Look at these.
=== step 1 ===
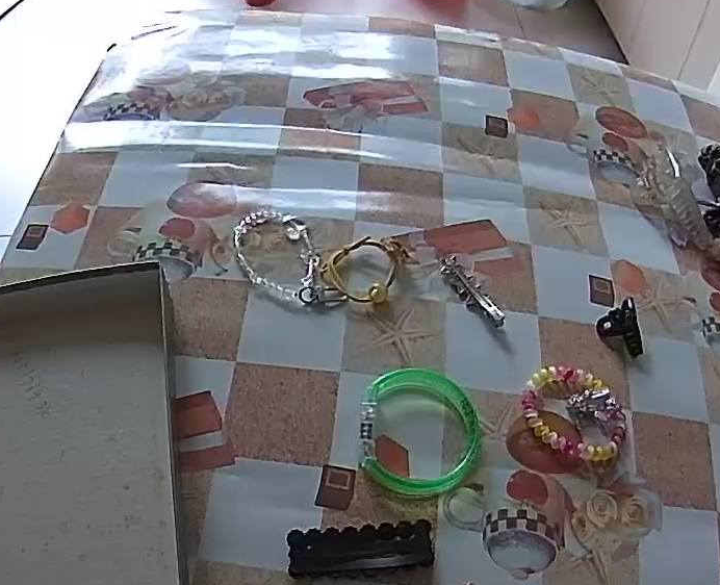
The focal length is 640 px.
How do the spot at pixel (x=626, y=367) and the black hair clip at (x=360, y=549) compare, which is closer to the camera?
the black hair clip at (x=360, y=549)

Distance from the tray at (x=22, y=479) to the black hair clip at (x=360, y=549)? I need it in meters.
Somewhere around 0.209 meters.

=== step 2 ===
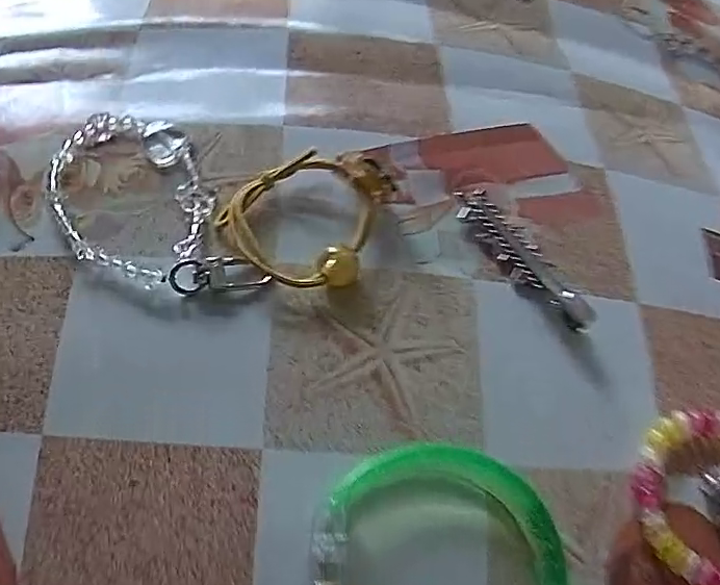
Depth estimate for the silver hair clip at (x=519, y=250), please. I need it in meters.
0.221 meters from the camera.

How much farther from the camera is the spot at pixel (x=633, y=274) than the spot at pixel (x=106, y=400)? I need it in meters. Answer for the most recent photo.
The spot at pixel (x=633, y=274) is farther by 0.055 meters.

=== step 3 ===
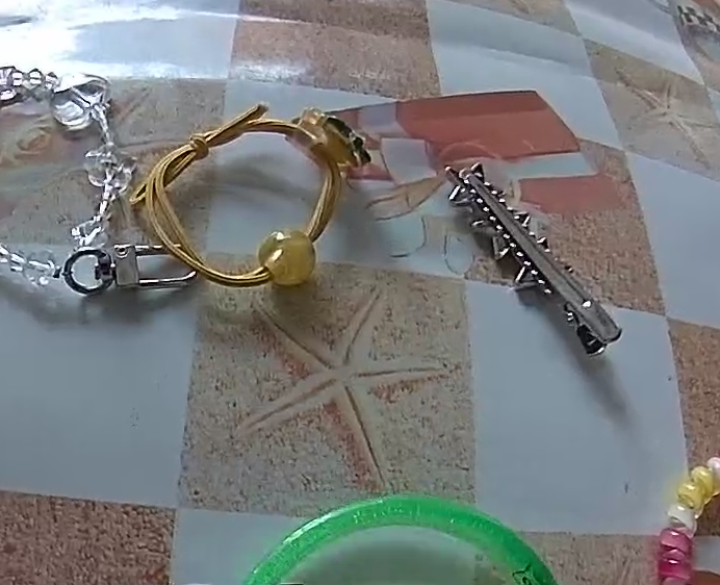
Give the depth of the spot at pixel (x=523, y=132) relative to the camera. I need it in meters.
About 0.203 meters.

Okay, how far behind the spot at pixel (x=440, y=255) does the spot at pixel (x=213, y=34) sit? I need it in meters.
The spot at pixel (x=213, y=34) is farther by 0.028 meters.

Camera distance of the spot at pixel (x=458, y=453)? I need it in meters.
Somewhere near 0.145 meters.

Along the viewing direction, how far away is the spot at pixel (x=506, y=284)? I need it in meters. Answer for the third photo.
Depth: 0.171 meters.

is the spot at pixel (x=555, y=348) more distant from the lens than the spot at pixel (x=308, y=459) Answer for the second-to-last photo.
yes

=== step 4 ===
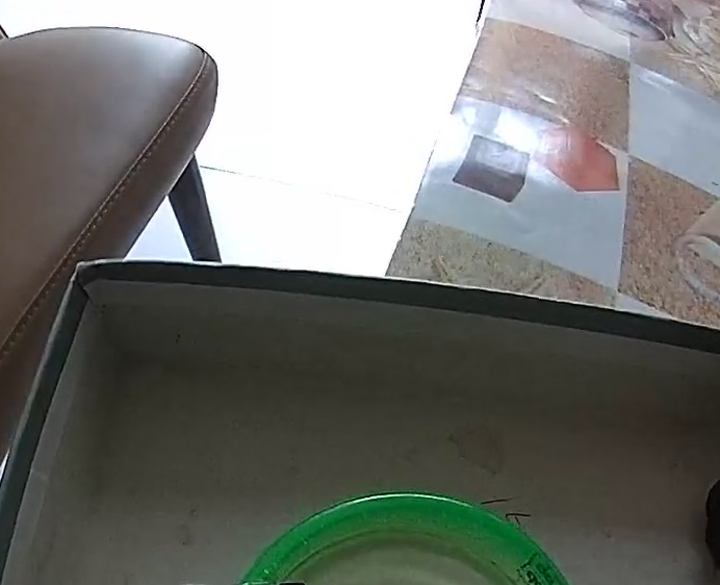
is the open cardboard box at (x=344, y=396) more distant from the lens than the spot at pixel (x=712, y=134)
no

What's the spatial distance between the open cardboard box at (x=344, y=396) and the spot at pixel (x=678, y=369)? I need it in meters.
They're about 0.079 meters apart.

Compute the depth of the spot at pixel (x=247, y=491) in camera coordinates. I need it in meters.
Roughly 0.133 meters from the viewpoint.

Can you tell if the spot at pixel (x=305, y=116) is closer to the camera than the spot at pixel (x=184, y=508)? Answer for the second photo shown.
no

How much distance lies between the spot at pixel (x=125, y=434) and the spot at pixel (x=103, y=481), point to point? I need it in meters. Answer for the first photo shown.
It's about 0.032 meters.

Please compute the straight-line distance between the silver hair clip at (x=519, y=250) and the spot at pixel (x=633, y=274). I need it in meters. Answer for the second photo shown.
roughly 0.052 meters

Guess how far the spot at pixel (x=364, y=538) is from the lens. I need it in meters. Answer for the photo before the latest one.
I'd say 0.130 meters.

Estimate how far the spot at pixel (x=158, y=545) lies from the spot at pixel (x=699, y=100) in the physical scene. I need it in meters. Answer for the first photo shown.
The distance is about 0.682 meters.

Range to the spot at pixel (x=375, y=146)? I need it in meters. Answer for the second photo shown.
It's 0.245 meters away.

